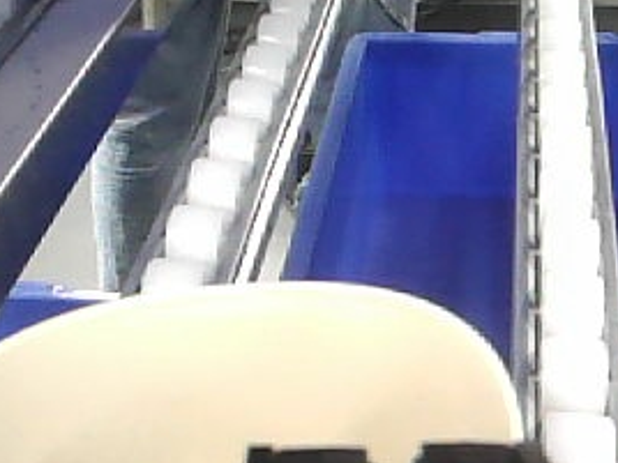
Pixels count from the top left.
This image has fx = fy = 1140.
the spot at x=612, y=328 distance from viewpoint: 39.3 centimeters.
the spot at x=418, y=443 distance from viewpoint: 25.0 centimeters.
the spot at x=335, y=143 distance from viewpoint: 91.8 centimeters.
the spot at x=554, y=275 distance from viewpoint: 41.9 centimeters.
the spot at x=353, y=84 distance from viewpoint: 98.2 centimeters.
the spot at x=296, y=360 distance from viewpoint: 25.9 centimeters.
